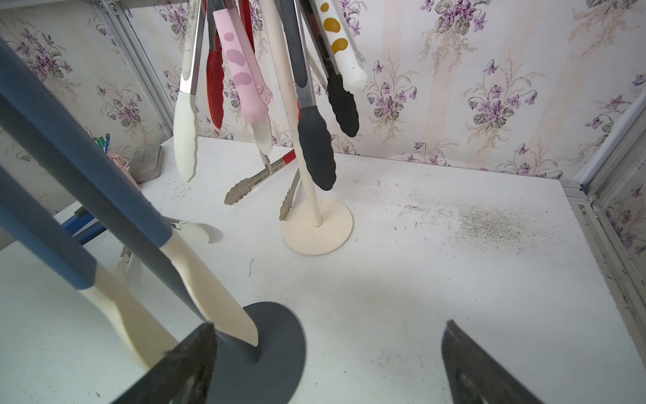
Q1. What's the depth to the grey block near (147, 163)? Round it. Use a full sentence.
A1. In camera coordinates, the grey block near (147, 163) has a depth of 27 in.

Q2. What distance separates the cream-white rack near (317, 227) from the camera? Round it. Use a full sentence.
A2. The distance from the camera to the cream-white rack near (317, 227) is 18 in.

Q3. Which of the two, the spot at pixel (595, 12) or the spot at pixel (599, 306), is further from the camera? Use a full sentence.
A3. Given the spot at pixel (595, 12) and the spot at pixel (599, 306), the farther one from the lens is the spot at pixel (595, 12).

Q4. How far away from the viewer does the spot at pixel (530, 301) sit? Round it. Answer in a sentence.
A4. The distance between the camera and the spot at pixel (530, 301) comes out to 13 in.

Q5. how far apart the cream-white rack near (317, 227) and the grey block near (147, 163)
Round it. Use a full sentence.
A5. The actual distance between the cream-white rack near (317, 227) and the grey block near (147, 163) is close to 22 in.

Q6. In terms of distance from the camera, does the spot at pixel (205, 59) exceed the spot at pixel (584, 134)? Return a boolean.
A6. False

